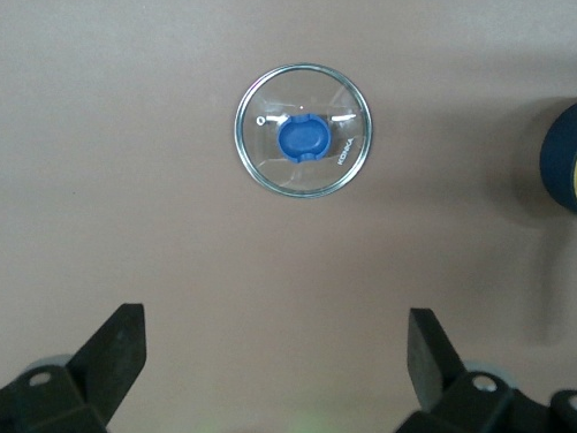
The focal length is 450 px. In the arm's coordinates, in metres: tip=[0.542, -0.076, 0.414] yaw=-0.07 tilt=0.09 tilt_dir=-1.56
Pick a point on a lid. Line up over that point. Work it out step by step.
Lid: pixel (303, 120)
Spot straight below the gripper: (294, 162)
Gap right in the image ~ 0.012 m
Gap up in the image ~ 0.049 m
Image right, in the arm's axes = (cos(yaw), sin(yaw)) = (cos(-0.07), sin(-0.07)) = (0.998, -0.070)
Image up, in the arm's axes = (-sin(yaw), cos(yaw)) = (0.070, 0.998)
Move = gap right * image right + gap up * image up = 0.012 * (0.998, -0.070) + 0.049 * (0.070, 0.998) = (0.015, 0.048) m
Goal = tip + move = (0.542, -0.076) + (0.015, 0.048) = (0.557, -0.028) m
Length of the move = sqrt(0.015**2 + 0.048**2) = 0.050 m
Lined up already (within 0.02 m)? 0.050 >= 0.02, so no
